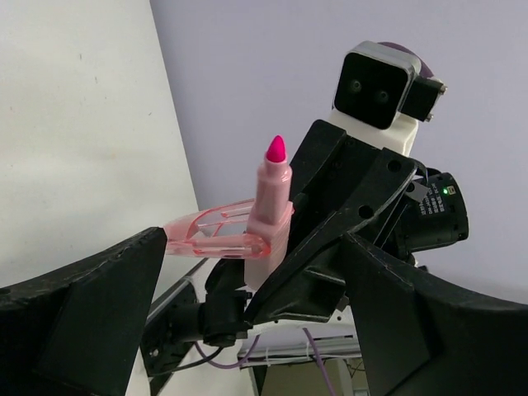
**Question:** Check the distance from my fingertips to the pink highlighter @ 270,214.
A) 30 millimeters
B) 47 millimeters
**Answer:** B

